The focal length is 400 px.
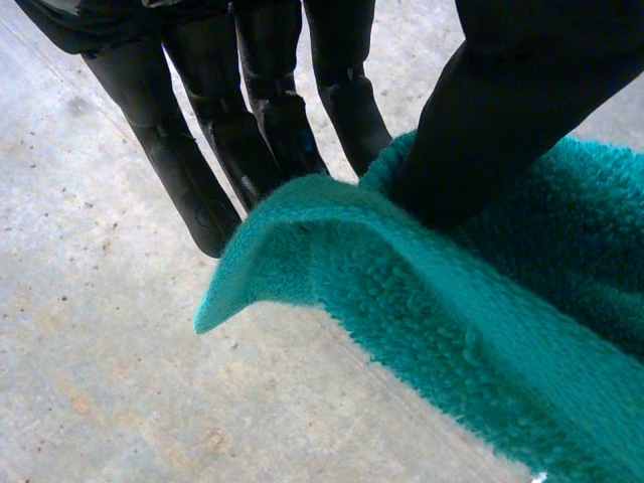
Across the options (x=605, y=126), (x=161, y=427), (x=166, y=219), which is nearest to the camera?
(x=161, y=427)

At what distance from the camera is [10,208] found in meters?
0.68

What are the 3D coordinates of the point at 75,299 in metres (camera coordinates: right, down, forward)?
(-0.404, 0.089, 0.641)

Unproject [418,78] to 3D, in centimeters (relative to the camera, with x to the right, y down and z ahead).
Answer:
(21.7, -38.0, 90.0)

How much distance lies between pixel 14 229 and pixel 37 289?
0.12m

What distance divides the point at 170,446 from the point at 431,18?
3.512ft

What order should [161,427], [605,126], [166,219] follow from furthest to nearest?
[605,126]
[166,219]
[161,427]

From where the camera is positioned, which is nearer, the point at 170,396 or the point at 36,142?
the point at 170,396

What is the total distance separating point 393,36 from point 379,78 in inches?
5.60

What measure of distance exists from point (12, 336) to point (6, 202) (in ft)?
0.79

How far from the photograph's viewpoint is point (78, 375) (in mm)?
601

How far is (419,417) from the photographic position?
0.64m

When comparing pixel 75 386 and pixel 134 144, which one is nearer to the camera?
pixel 75 386

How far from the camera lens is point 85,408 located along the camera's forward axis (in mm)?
587

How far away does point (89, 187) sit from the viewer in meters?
0.71

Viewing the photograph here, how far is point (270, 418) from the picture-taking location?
612 mm

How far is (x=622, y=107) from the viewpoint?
3.080 feet

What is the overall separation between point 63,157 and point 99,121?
98 millimetres

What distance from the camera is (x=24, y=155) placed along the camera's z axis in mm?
721

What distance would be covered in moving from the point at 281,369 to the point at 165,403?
0.18m

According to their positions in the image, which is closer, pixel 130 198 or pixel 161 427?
pixel 161 427

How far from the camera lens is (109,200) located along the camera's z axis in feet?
2.32

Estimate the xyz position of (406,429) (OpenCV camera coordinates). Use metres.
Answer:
(0.133, 0.295, 0.629)
